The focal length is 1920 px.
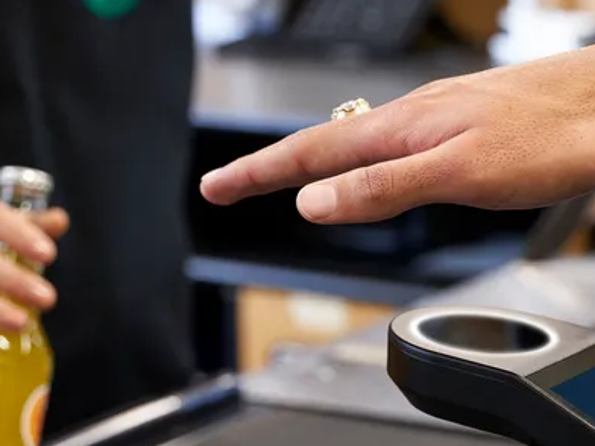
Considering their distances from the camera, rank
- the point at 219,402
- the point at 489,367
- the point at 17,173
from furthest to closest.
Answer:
the point at 219,402 → the point at 17,173 → the point at 489,367

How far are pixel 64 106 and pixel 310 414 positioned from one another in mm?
401

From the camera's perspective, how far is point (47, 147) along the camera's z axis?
1.84 metres

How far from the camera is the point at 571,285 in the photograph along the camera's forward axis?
2144 millimetres

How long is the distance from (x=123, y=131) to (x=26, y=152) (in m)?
0.12

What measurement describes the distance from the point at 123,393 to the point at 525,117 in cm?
117

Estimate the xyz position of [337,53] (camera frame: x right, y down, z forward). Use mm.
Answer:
(88, -362, 4150)

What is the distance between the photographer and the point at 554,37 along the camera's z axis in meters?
3.98

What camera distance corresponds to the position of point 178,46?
6.47 ft

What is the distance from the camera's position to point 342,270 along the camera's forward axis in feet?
10.8

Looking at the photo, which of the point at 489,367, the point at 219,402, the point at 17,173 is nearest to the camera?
the point at 489,367

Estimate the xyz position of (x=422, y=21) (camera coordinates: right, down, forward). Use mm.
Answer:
(271, -435, 4172)

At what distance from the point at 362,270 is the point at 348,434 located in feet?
5.46

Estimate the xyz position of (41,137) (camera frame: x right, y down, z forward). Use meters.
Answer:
(-0.24, -0.08, 1.83)

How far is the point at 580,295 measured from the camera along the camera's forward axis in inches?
82.4

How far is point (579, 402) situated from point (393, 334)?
99 millimetres

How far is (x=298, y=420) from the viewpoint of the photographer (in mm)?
1653

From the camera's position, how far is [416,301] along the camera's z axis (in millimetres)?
3101

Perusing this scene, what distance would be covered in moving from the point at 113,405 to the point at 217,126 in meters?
1.59

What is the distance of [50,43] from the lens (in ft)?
6.04

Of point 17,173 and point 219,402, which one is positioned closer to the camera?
point 17,173
